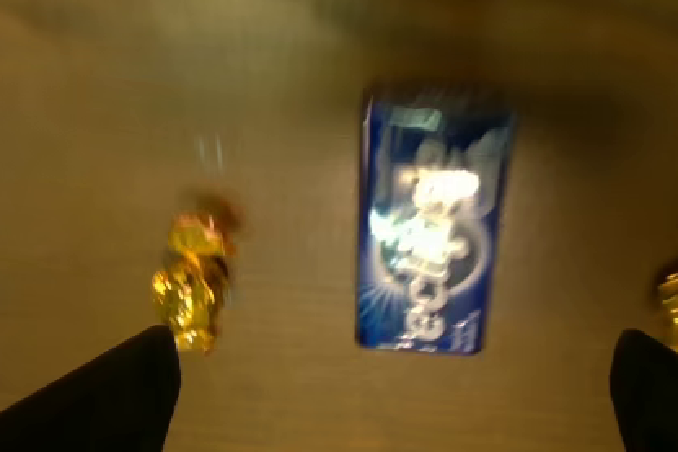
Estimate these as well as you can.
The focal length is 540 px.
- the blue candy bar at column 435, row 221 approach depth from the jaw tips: 42 mm
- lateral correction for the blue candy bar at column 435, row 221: right: 8 mm
